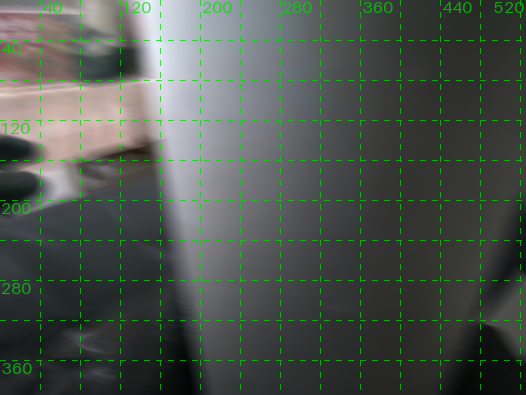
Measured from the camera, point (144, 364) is 0.060m away.
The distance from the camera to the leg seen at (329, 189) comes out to 0.045m.
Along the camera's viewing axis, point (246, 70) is 0.042m out.
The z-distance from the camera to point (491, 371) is 0.064m.
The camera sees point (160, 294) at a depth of 0.072m.
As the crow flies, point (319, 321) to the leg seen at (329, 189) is 0.022m.
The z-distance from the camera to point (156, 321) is 0.066m.
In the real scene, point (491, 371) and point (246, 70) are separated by 0.071m, point to point.
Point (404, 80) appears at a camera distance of 0.040m.
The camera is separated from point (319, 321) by 0.052m.
